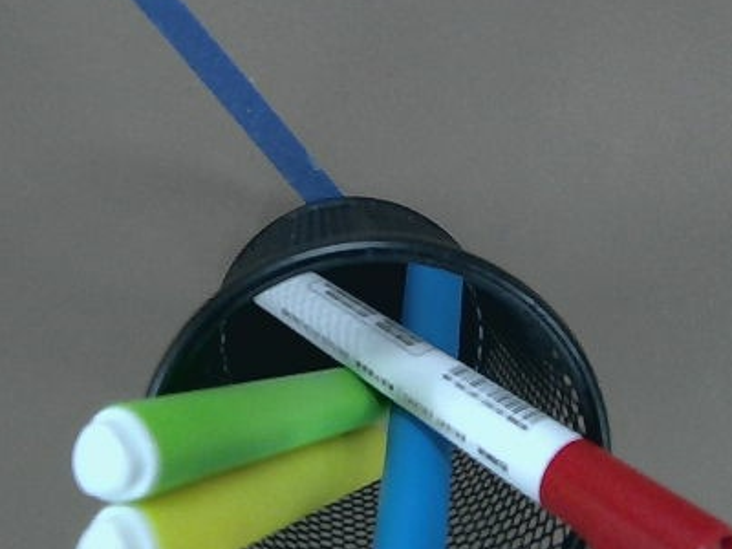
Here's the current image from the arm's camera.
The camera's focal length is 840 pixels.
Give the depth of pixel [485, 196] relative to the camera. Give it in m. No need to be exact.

0.24 m

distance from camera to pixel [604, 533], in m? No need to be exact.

0.14 m

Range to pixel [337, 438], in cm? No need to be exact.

18 cm

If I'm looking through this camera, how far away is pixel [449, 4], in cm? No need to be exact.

23 cm

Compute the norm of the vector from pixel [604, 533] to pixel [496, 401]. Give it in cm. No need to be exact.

3 cm

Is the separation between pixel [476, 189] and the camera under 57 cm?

yes

